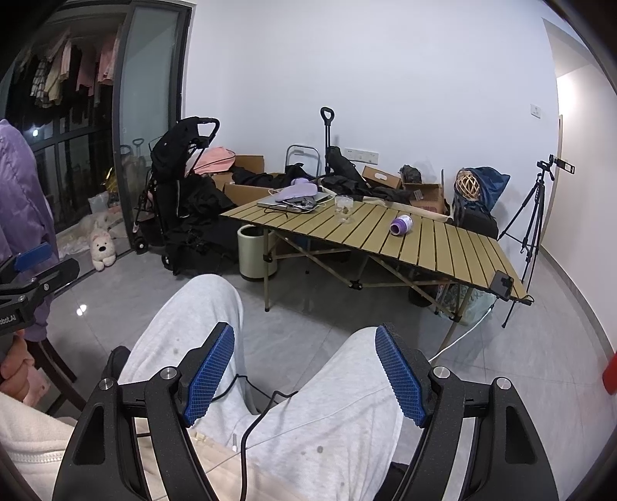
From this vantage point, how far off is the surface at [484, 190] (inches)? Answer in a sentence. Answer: In camera coordinates, the surface at [484, 190] has a depth of 42.7 in.
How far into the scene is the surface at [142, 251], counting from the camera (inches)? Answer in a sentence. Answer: Seen from the camera, the surface at [142, 251] lies at a depth of 62.7 in.
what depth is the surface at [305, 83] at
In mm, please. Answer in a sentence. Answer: The depth of the surface at [305, 83] is 1447 mm.
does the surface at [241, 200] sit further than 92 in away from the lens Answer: no
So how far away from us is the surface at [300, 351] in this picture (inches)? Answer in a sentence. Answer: The camera is separated from the surface at [300, 351] by 36.9 in.
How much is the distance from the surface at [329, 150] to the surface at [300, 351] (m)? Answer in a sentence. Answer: The direct distance between the surface at [329, 150] and the surface at [300, 351] works out to 1.225 m.
